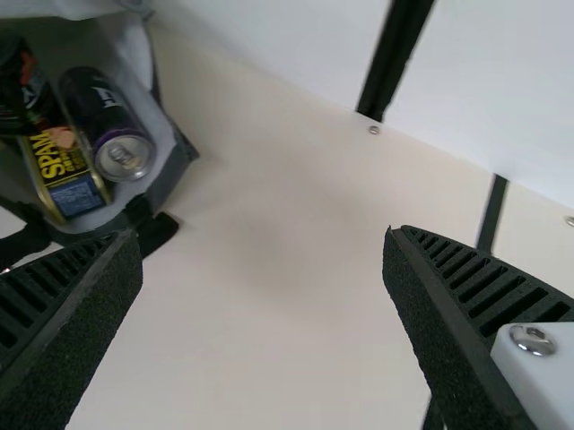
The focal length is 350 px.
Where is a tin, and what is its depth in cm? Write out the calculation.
Location: (99, 107)
Opposite edges: (83, 134), (132, 110)
Size in pixels = sqrt((132 - 83)^2 + (134 - 110)^2) = 55 px
Actual size ≈ 5.3 cm
Distance from the camera = focal length * actual size / size in pixels = 350 * 5.3 / 55 = 33.7 cm
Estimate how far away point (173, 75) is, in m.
0.482
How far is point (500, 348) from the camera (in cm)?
6.2
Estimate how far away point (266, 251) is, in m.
0.359
